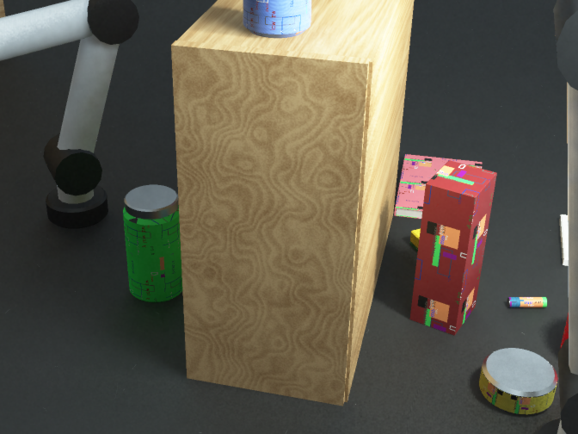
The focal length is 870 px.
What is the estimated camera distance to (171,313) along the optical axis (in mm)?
1151

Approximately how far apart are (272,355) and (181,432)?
13.3 cm

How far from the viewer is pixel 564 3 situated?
0.695 meters

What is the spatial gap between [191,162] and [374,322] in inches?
15.11

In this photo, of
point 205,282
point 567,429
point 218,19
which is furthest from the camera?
point 205,282

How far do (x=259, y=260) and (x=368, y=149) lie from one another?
0.560ft

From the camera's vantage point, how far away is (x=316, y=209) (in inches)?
34.91

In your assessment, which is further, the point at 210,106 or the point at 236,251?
the point at 236,251

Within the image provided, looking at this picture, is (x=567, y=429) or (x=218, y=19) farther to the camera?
(x=218, y=19)

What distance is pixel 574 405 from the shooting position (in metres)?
0.830

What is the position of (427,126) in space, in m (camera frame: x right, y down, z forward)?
(0.265, -0.173, 1.680)

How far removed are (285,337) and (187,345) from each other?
0.122 meters

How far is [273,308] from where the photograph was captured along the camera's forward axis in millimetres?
961

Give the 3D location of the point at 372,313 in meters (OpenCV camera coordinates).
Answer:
(0.110, 0.128, 1.162)

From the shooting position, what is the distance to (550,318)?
45.84 inches

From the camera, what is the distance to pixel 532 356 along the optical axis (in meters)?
1.041

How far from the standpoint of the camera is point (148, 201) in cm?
111.2
